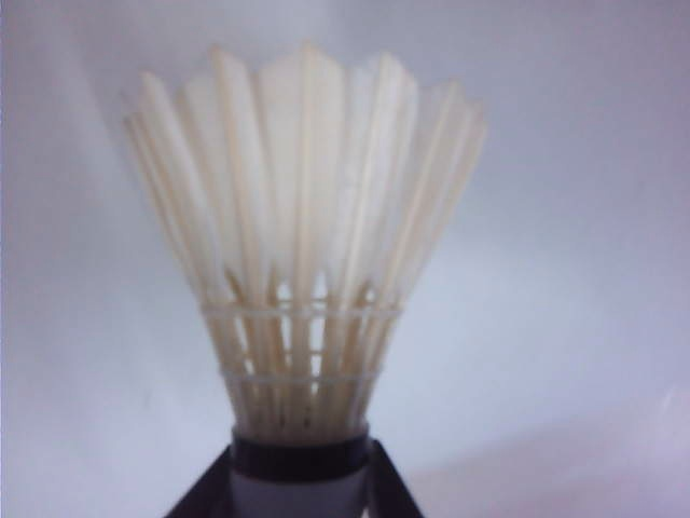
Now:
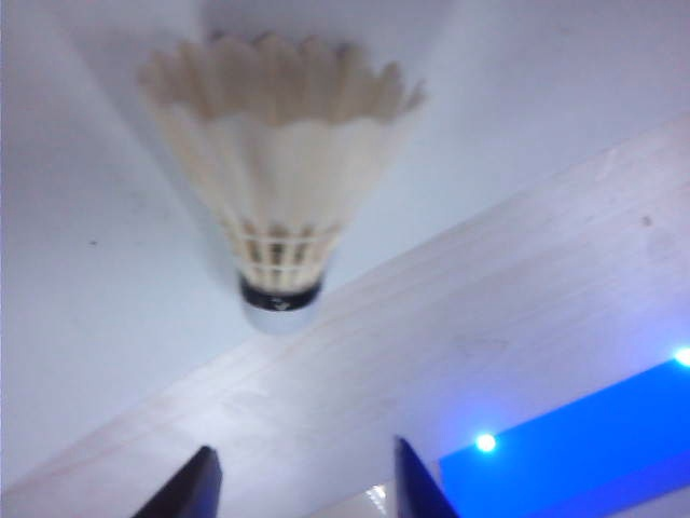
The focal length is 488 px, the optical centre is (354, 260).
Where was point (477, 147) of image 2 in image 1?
[515, 376]
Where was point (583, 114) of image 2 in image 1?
[625, 362]
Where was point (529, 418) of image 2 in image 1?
out of view
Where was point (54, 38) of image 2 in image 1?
[164, 235]
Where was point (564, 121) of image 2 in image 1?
[604, 365]
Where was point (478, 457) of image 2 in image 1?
out of view
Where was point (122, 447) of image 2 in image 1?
out of view
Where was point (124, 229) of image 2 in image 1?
[175, 398]
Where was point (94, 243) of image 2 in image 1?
[146, 406]
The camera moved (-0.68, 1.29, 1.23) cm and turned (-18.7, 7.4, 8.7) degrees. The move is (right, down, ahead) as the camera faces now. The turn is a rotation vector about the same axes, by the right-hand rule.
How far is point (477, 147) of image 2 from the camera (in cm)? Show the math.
Same point in image 1: (515, 376)
Lens distortion: small
Without the rotation = (515, 376) rotated by (18.7, -7.4, -8.7) degrees = (448, 194)
Disparity in y = 194 - 147 = 47 px
Pixels from centre = 194 - 260 = -66 px
Depth = (focal length * move down - pixels from centre * move ahead) / disparity = (488 * 1.29 - (-66) * 1.23) / 47 = (629.52 - (-81.18)) / 47 = 710.7 / 47 = 15.1 cm
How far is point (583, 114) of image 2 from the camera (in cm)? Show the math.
Same point in image 1: (625, 362)
Lens distortion: small
Without the rotation = (625, 362) rotated by (18.7, -7.4, -8.7) degrees = (547, 165)
Disparity in y = 165 - 114 = 51 px
Pixels from centre = 165 - 260 = -95 px
Depth = (focal length * move down - pixels from centre * move ahead) / disparity = (488 * 1.29 - (-95) * 1.23) / 51 = (629.52 - (-116.85)) / 51 = 746.37 / 51 = 14.6 cm
